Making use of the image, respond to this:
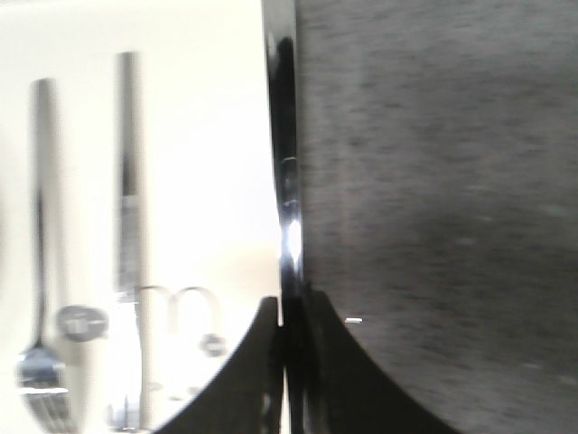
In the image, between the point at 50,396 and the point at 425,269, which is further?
the point at 50,396

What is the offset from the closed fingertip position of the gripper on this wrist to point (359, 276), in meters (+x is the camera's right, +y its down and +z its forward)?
(0.031, 0.000, 0.087)

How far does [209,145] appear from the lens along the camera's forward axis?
0.730 ft

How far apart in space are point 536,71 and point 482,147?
0.130 ft

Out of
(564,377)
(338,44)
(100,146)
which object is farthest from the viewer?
(100,146)

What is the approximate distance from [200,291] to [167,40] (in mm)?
129

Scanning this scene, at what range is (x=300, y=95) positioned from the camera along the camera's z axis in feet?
0.71

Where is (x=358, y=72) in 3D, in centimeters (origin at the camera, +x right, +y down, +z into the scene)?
(3.4, -6.3, 21.1)

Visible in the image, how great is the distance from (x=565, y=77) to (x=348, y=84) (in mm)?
93

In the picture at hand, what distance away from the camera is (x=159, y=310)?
0.22 metres

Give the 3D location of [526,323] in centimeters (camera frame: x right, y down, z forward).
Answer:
(10.1, 4.9, 18.8)

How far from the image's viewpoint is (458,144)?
0.654 feet

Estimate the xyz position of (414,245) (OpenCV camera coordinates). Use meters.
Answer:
(0.058, 0.017, 0.200)

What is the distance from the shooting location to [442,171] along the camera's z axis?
200mm

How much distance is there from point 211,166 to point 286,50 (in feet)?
0.22

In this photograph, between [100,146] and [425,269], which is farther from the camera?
[100,146]

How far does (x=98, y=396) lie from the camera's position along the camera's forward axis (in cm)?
22.5

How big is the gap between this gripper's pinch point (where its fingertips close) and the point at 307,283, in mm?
92

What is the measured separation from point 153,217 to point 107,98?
0.07m

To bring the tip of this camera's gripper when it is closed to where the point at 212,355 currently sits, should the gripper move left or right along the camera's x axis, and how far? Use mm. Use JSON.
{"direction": "left", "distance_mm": 38}

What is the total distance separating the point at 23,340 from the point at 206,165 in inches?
5.32

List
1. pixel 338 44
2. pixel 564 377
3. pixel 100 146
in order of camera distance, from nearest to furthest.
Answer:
pixel 564 377 → pixel 338 44 → pixel 100 146

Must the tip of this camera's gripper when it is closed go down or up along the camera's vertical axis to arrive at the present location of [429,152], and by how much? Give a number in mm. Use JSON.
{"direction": "up", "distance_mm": 56}

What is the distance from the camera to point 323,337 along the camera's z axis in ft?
0.29

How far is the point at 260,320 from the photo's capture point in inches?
3.86

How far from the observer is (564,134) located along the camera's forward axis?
191 millimetres
